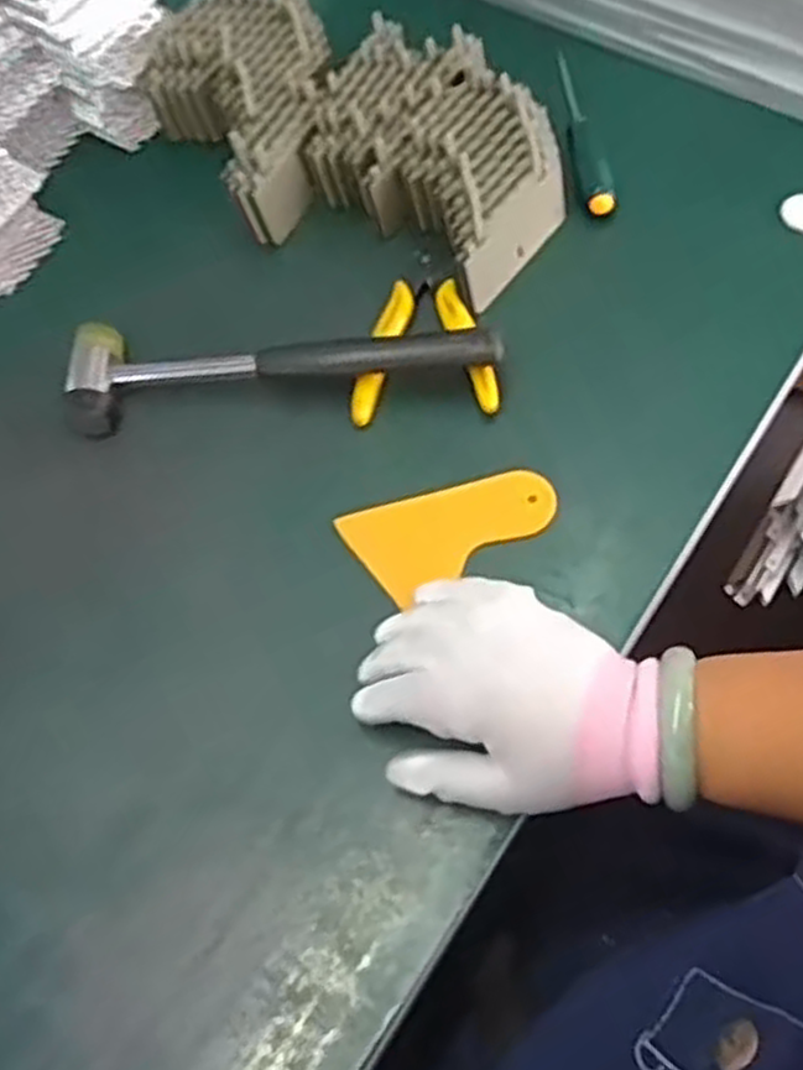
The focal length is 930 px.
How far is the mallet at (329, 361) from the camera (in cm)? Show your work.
Edges: (66, 367), (498, 367)
Real span ≈ 23.3 cm
Span in the image = 498 - 66 = 432 px
Distance from the camera = focal length × real span / span in the image = 930 × 23.3 / 432 = 50.2 cm
